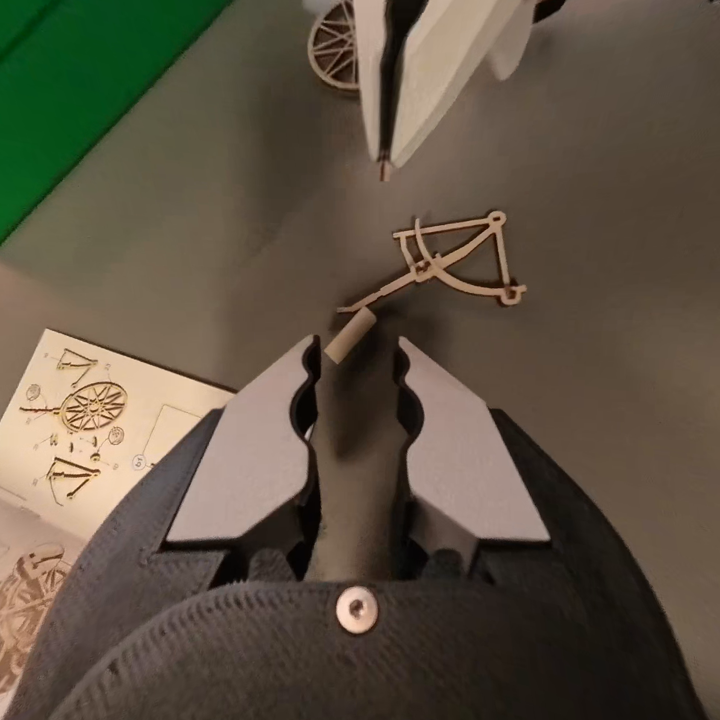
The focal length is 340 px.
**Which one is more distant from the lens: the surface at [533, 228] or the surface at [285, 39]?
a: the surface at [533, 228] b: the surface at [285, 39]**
b: the surface at [285, 39]

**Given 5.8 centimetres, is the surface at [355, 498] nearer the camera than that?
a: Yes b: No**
b: No

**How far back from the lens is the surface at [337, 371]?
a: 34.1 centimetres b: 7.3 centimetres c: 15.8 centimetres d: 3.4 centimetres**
c: 15.8 centimetres

